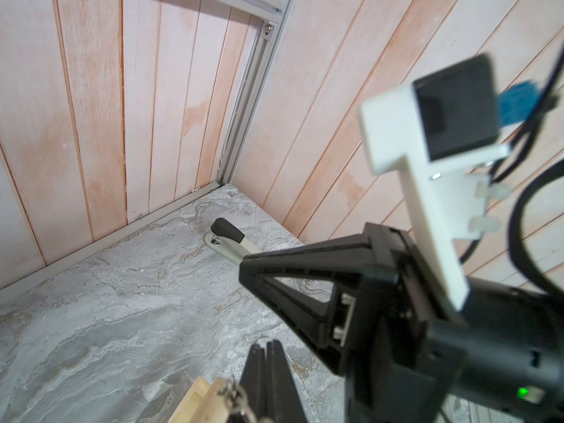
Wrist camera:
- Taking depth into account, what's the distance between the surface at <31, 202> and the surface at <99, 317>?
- Roughly 16.5 cm.
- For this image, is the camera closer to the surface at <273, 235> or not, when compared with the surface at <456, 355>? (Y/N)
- N.
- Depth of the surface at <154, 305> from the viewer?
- Roughly 35.5 cm.
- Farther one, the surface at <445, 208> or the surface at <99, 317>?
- The surface at <99, 317>.
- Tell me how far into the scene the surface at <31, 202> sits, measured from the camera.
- Roughly 27.4 cm.
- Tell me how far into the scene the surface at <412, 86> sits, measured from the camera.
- Roughly 9.4 cm.
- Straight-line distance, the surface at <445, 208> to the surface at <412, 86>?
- Roughly 4.8 cm.
